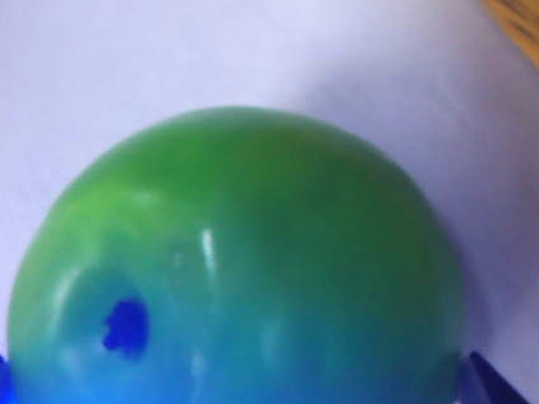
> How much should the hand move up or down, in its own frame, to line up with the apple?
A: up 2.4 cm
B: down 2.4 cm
A
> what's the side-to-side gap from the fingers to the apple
right 0.2 cm
